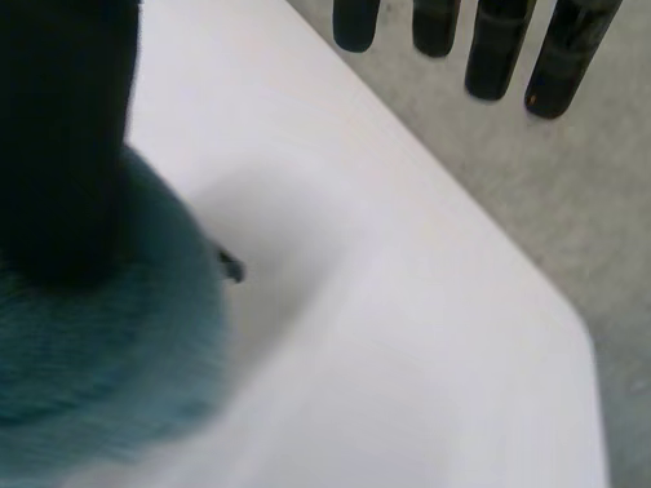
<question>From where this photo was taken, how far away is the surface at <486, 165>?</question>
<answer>approx. 58.6 cm</answer>
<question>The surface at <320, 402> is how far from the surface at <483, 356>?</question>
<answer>approx. 18.6 cm</answer>
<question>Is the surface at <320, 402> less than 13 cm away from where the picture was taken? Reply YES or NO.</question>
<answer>NO</answer>
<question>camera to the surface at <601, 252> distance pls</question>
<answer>approx. 57.8 cm</answer>
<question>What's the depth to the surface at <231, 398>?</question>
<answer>approx. 24.1 cm</answer>
